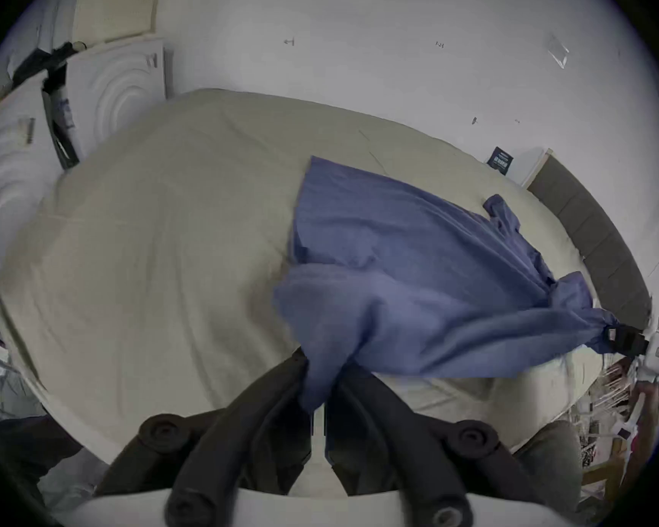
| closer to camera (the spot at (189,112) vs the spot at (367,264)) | the spot at (367,264) |
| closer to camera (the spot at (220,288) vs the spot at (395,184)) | the spot at (220,288) |
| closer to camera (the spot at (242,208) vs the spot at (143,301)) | the spot at (143,301) |
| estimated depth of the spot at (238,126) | 436 millimeters |
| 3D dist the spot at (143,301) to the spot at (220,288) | 93 millimeters |
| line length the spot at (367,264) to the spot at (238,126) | 468 millimeters |
